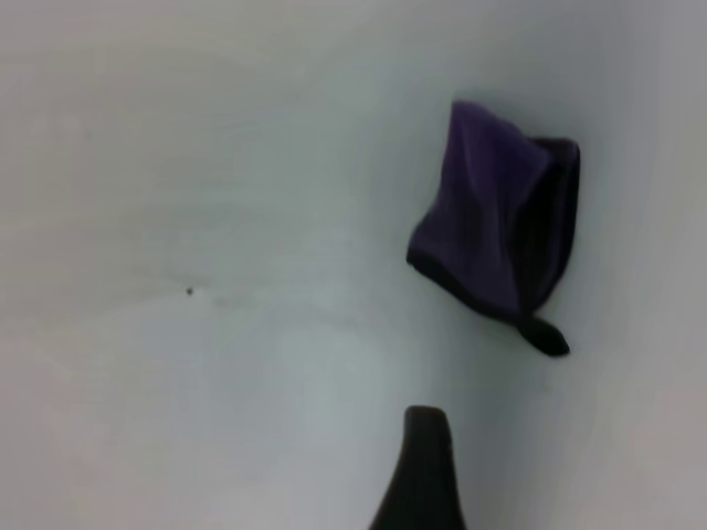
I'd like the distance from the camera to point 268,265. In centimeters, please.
41.9
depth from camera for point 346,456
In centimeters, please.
43.7
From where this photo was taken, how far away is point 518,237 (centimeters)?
39.1
